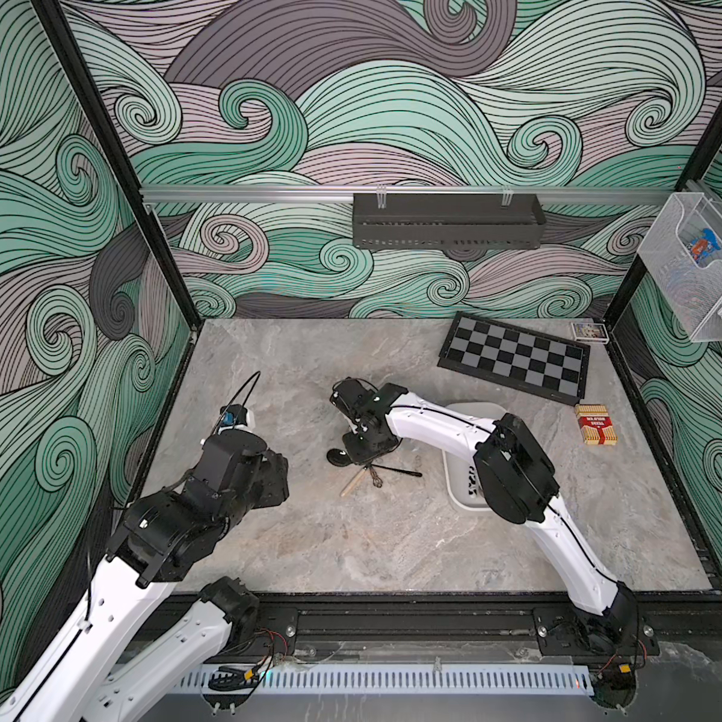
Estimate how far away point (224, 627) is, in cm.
61.7
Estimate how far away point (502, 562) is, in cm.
82.5
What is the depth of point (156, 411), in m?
1.087
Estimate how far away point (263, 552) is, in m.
0.837
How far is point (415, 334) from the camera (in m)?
1.218
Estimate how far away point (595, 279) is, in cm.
117.9
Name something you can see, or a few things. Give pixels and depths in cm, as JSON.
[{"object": "black grey chessboard box", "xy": [490, 349], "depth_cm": 112.0}]
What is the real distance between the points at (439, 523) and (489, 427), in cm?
35.8
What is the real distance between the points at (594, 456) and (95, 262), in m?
1.121
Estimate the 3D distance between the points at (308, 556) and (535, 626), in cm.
42.0
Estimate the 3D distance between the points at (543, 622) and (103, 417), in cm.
91.8
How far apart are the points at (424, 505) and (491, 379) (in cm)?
35.7
